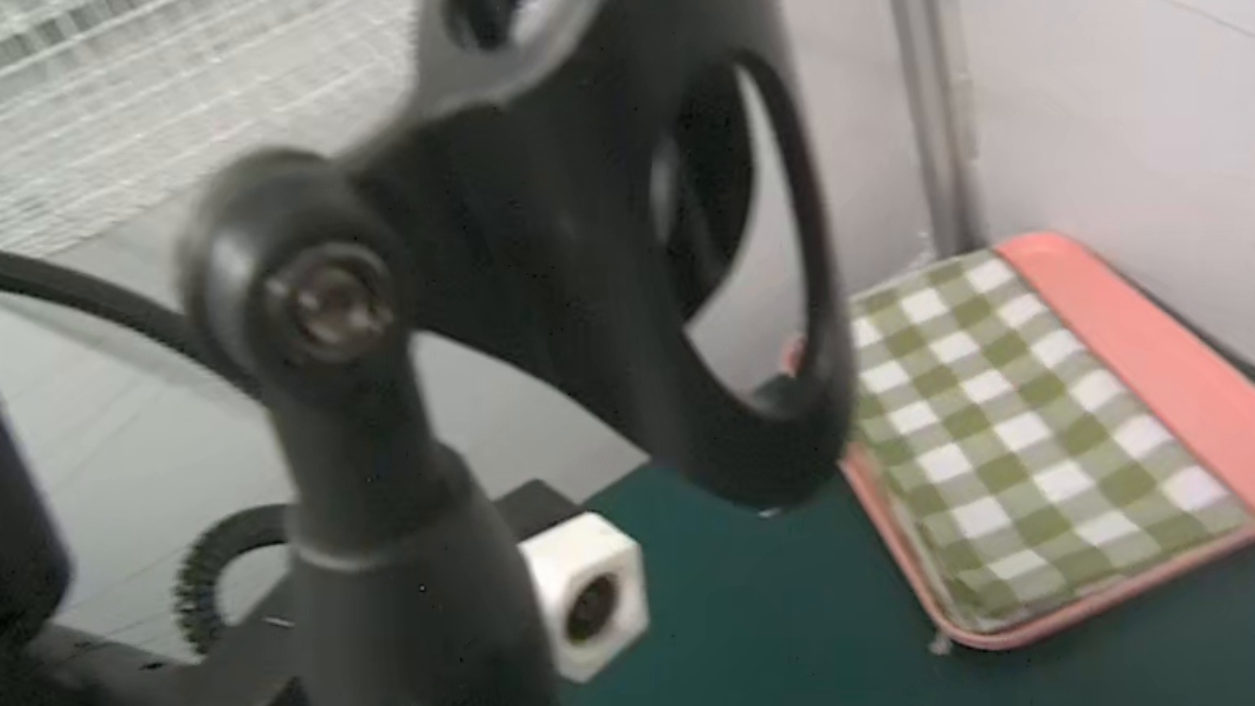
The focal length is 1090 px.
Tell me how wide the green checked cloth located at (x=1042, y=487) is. I'd say 153 mm.
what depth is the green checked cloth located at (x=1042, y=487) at Roughly 616 mm from the viewpoint.
